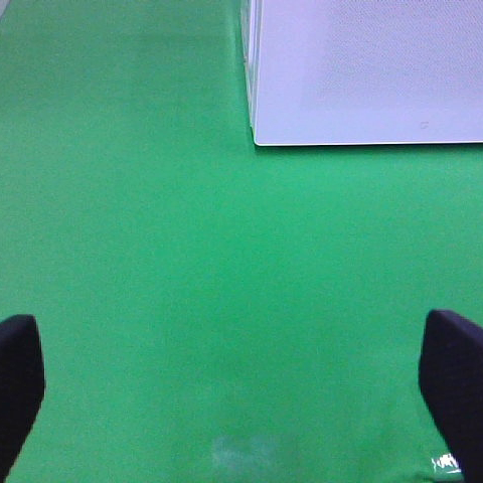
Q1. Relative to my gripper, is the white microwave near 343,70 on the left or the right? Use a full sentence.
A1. The white microwave near 343,70 is positioned to the gripper's right.

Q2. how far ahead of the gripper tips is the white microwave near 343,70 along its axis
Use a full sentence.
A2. Measured along the approach axis, the fingertips are short of the white microwave near 343,70 by 39.9cm.

